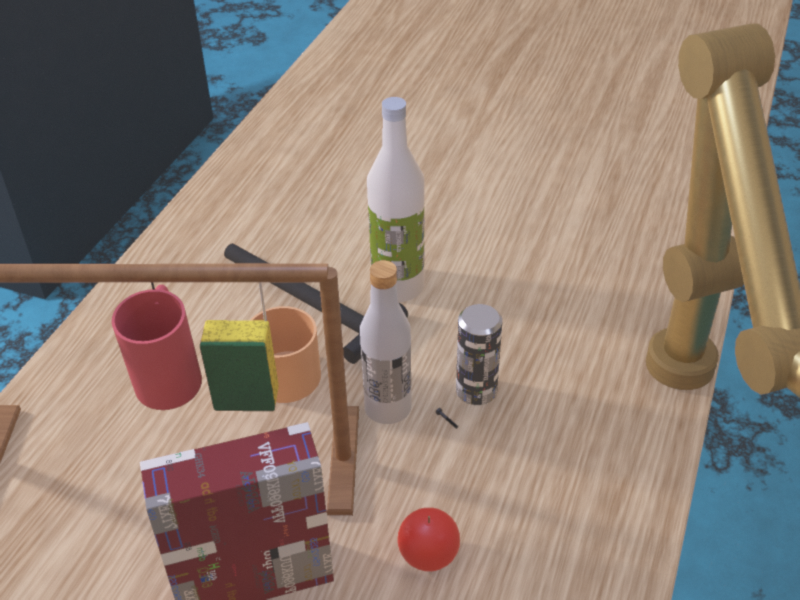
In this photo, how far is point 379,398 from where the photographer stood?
4.026 ft

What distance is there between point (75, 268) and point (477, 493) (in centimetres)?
51.9

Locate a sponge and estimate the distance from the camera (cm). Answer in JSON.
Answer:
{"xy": [239, 365], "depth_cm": 105.2}

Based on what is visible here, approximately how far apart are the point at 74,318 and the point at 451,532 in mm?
649

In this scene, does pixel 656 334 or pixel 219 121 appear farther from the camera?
pixel 219 121

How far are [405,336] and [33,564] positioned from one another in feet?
1.60

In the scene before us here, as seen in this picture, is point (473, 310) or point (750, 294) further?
point (473, 310)

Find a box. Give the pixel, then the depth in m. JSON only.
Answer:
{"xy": [241, 517], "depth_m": 0.974}

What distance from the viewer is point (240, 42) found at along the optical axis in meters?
3.24

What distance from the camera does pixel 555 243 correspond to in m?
1.51

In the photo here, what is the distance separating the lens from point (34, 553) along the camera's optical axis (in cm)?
112.8

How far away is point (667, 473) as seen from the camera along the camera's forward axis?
47.07 inches

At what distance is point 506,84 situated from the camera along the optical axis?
1848mm

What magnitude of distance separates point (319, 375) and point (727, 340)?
1.24 metres

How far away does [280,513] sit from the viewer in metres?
0.99

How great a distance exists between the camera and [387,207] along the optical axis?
1310mm

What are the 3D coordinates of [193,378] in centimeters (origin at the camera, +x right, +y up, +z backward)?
(-21.7, -8.2, -105.6)

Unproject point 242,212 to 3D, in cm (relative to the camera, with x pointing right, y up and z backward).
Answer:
(-24.7, 13.7, -157.9)

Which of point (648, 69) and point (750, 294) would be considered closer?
point (750, 294)
